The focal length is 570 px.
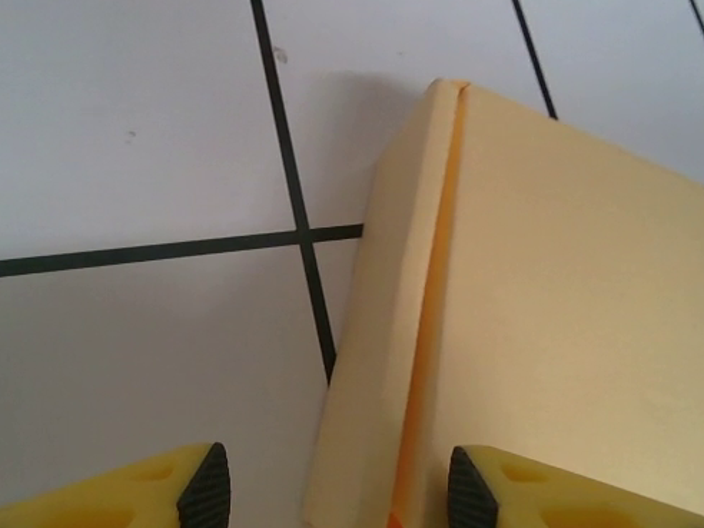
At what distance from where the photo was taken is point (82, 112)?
0.139 metres

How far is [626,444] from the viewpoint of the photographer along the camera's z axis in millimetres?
116

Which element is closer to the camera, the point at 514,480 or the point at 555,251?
the point at 514,480

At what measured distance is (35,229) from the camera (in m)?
0.127

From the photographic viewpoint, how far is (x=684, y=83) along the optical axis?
0.765 ft

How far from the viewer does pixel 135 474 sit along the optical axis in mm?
79

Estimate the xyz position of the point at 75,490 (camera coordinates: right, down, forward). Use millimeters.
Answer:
(-36, 30, 72)

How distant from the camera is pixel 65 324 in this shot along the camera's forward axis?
125mm

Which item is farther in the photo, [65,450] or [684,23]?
[684,23]

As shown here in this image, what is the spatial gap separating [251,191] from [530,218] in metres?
0.071

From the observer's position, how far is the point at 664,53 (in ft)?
0.768

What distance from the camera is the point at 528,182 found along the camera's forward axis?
0.129m

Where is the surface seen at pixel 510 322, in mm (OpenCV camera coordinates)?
(32, 12, 115)

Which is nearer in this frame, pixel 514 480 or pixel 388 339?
pixel 514 480

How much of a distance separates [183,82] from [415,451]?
112 mm

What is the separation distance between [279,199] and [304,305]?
3.0 centimetres

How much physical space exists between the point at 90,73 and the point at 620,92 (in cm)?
18.5
